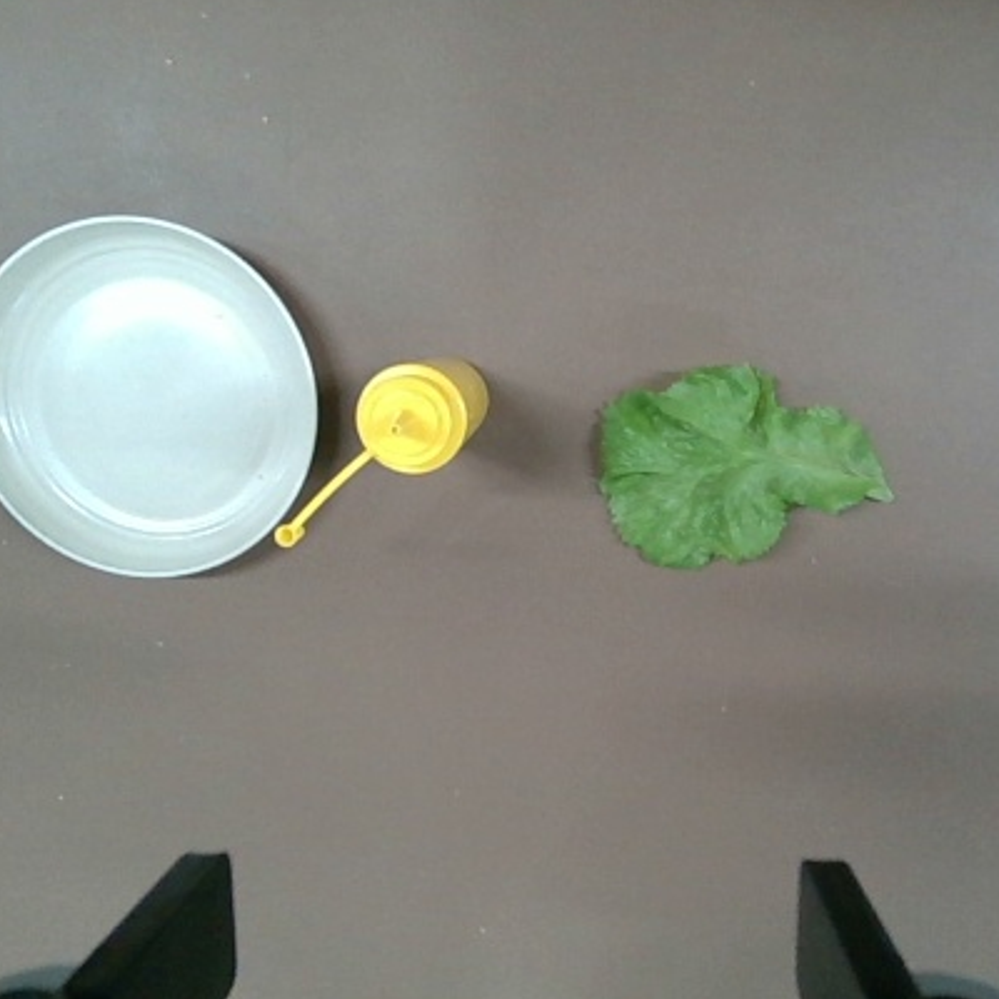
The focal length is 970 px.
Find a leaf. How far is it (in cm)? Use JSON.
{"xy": [713, 463], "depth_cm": 55.3}
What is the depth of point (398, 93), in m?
0.52
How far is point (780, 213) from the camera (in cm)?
53.6
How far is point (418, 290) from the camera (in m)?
0.54
